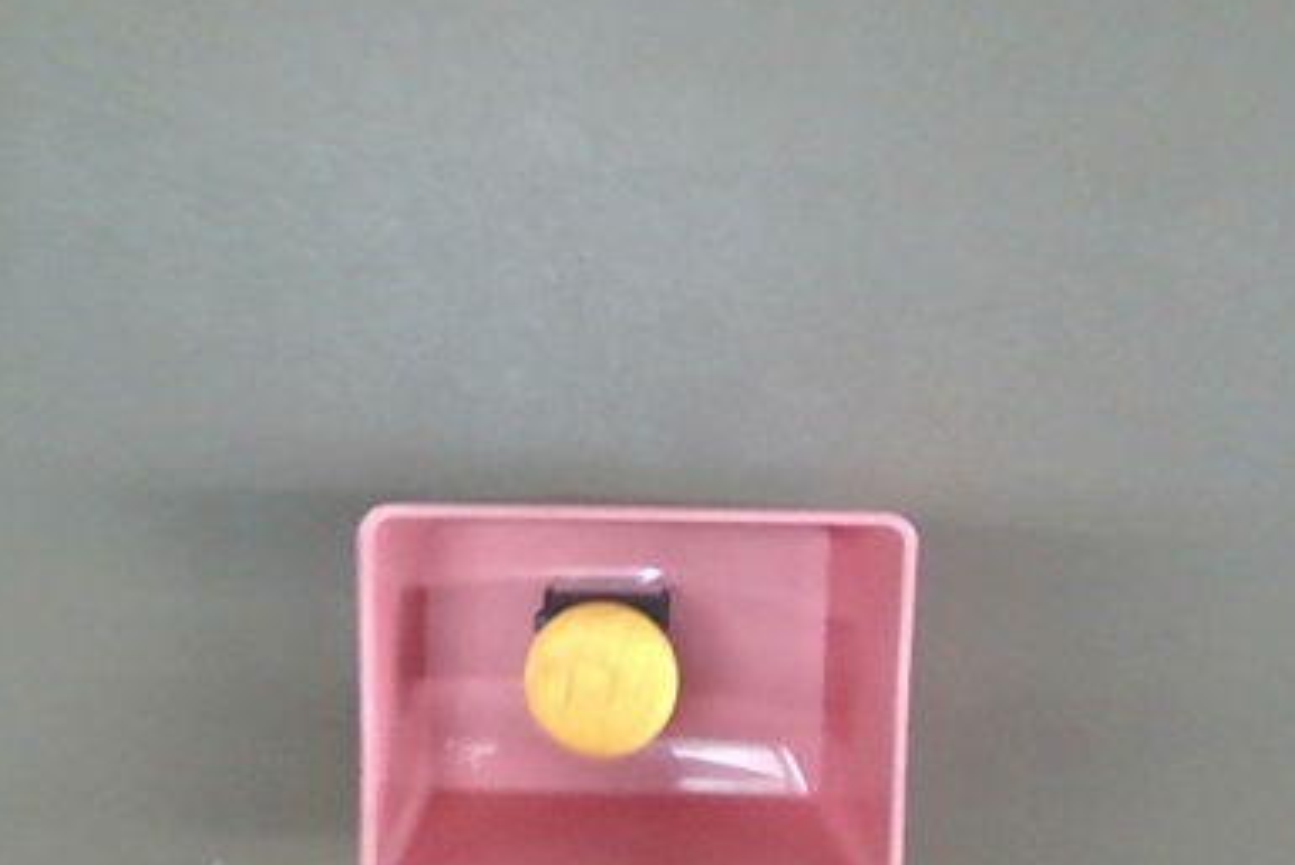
how wide would u say the yellow button is
(in centimeters)
Close to 3.8 cm.
Depth to the pink box, please. (in centimeters)
Its depth is about 40.8 cm.
